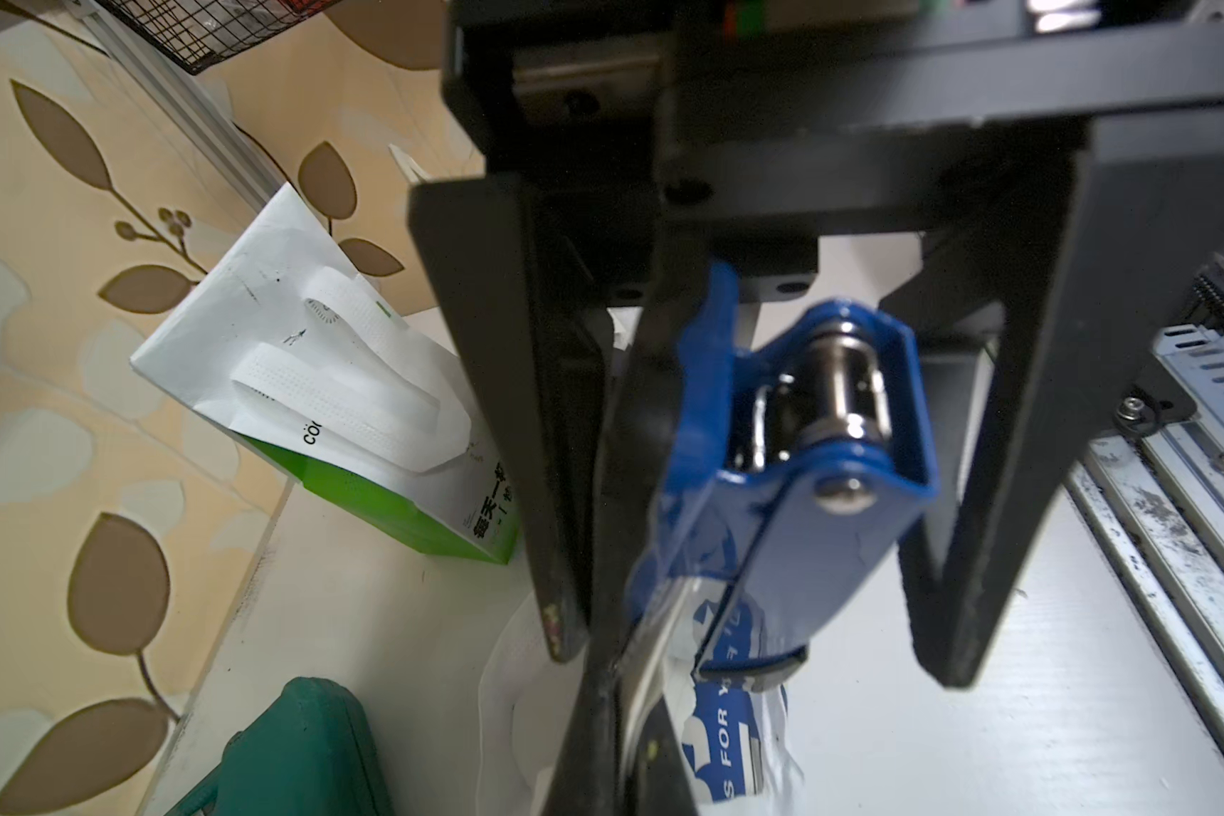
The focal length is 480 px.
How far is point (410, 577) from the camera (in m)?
0.432
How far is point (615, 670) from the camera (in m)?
0.079
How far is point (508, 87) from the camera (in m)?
0.068
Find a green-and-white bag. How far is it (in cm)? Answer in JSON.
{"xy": [283, 351], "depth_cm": 26.6}
